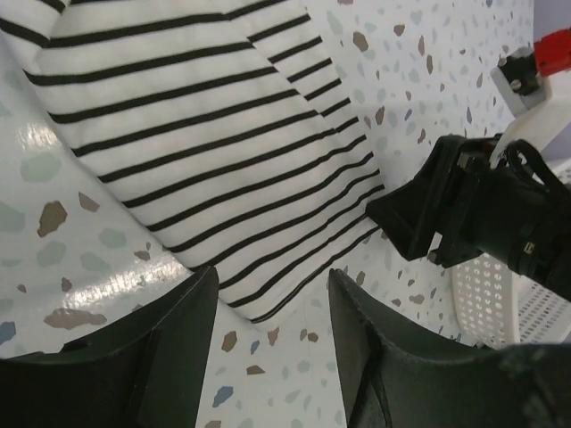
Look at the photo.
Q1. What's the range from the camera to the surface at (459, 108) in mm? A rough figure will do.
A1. approximately 429 mm

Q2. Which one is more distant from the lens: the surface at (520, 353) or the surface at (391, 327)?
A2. the surface at (391, 327)

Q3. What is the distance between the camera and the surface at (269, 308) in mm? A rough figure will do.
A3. approximately 277 mm

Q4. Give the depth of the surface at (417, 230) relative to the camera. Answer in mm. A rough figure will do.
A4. approximately 265 mm

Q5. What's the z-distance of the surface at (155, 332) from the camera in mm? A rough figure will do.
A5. approximately 80 mm

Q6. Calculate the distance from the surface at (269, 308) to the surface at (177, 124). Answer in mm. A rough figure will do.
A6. approximately 154 mm

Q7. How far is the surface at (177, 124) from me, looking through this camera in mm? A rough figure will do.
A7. approximately 223 mm

